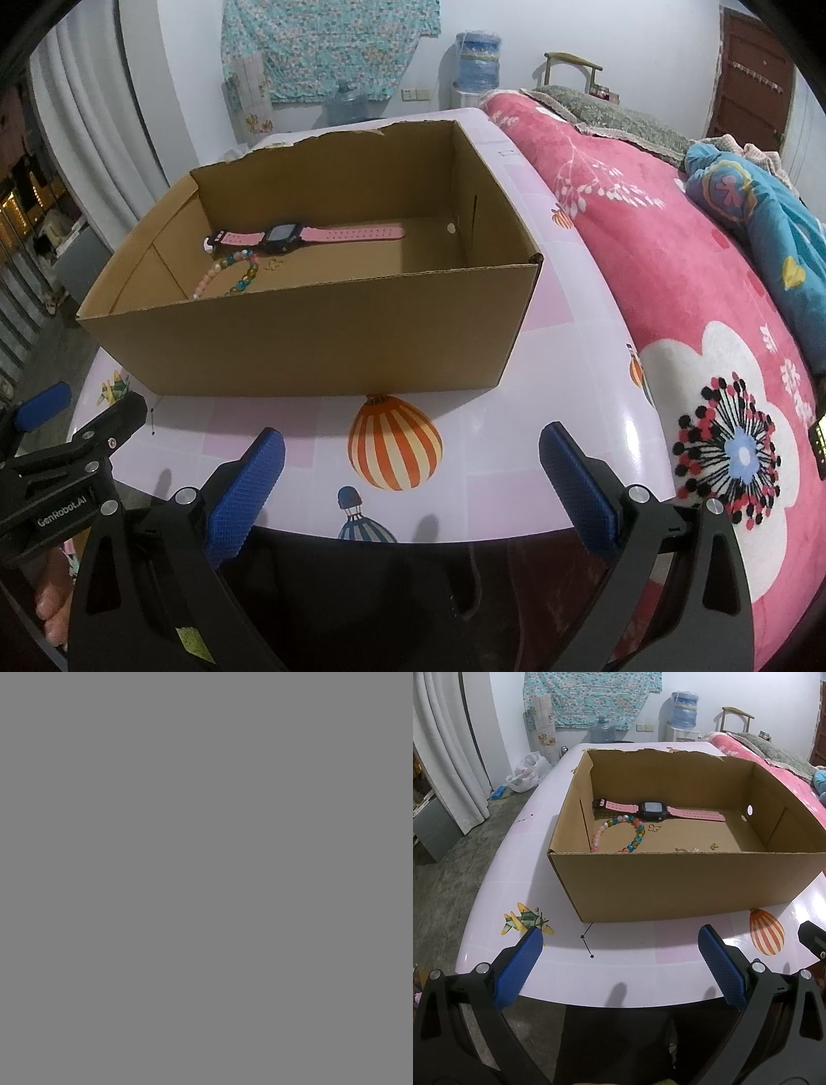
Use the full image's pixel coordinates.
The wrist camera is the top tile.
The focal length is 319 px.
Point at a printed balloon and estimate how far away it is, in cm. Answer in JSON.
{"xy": [393, 446], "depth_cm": 19.6}
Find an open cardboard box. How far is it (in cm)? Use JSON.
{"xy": [310, 341], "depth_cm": 15.8}
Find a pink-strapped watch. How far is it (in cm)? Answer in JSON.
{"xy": [289, 237], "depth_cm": 30.8}
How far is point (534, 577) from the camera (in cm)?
13.9
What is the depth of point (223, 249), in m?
0.323
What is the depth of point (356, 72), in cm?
136.2
